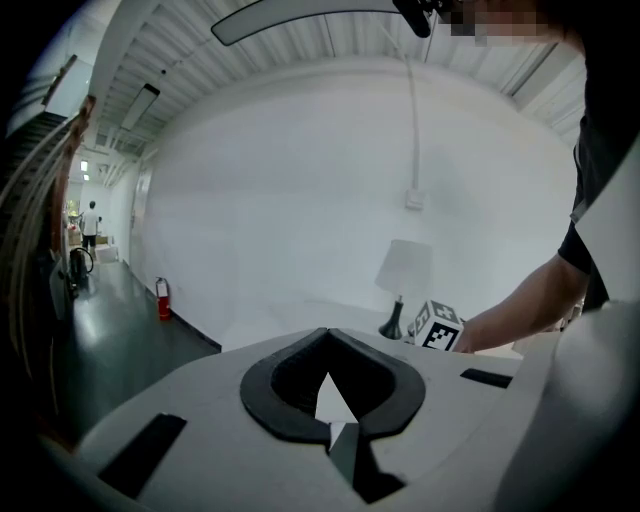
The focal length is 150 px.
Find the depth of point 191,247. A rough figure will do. 41 in
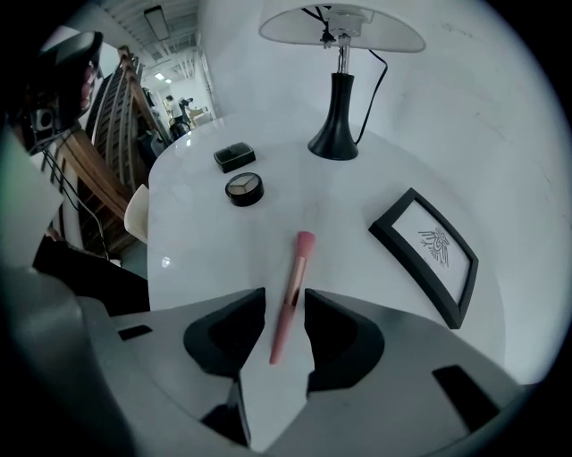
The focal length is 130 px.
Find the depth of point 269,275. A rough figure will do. 5 in
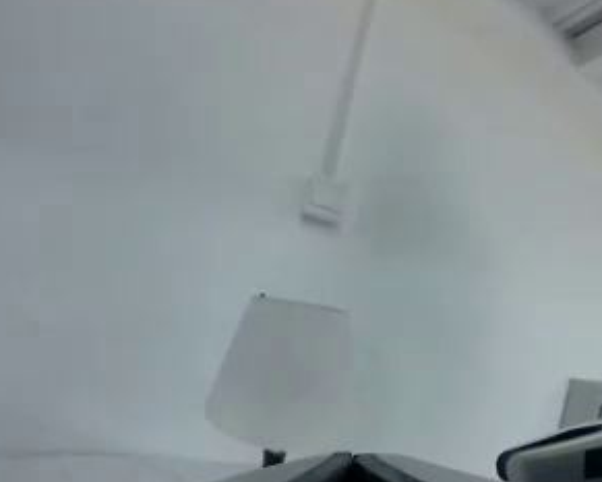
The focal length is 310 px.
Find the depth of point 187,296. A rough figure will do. 23 in
